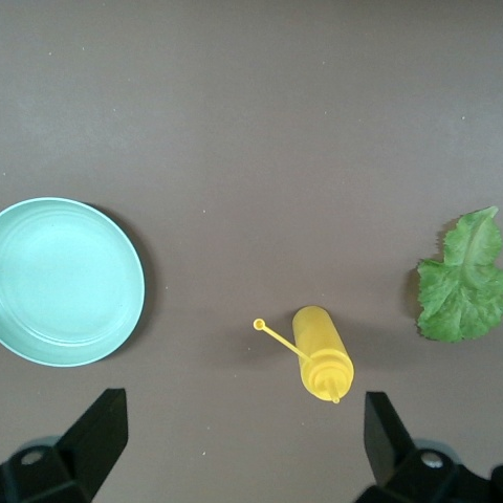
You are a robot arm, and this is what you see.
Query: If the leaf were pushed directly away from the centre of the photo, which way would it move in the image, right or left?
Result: right
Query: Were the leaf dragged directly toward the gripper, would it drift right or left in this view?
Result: left
